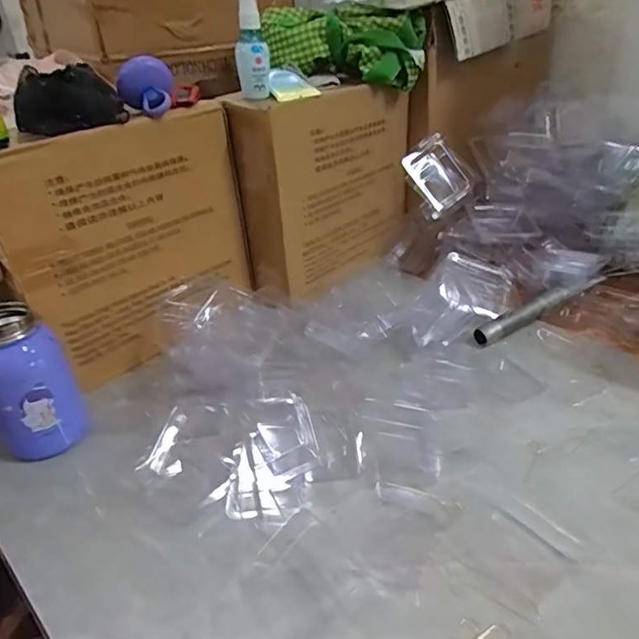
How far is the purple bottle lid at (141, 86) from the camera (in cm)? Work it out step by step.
Endpoints: (150, 55), (150, 117)
Physical size ≈ 6.7 cm
Size in pixels = 117 − 55 = 62 px
Focal length ≈ 530 px
Distance from the camera = focal length × physical size ÷ size in pixels = 530 × 6.7 ÷ 62 = 57.3 cm
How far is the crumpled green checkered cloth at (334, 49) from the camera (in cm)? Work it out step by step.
Endpoints: (263, 33), (425, 41)
Physical size ≈ 22.1 cm
Size in pixels = √((425 − 263)² + (41 − 33)²) = 162 px
Distance from the camera = focal length × physical size ÷ size in pixels = 530 × 22.1 ÷ 162 = 72.3 cm
